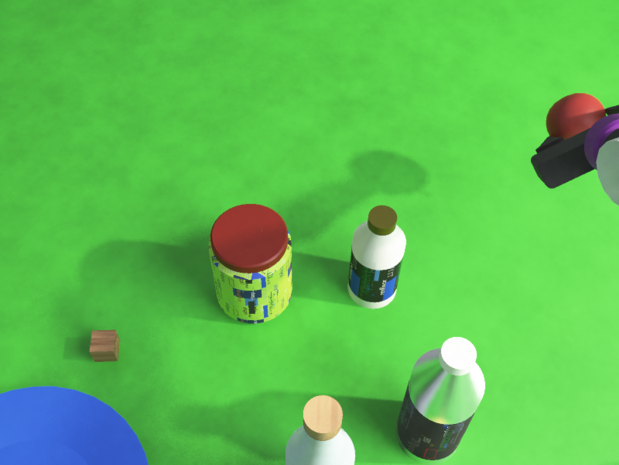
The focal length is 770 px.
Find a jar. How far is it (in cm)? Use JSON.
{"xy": [251, 263], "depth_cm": 78.5}
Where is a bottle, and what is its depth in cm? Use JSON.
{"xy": [439, 401], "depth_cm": 67.6}
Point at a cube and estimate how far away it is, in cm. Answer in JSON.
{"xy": [104, 346], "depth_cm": 83.7}
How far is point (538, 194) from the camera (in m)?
0.994
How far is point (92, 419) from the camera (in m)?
0.803
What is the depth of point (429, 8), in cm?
120.0
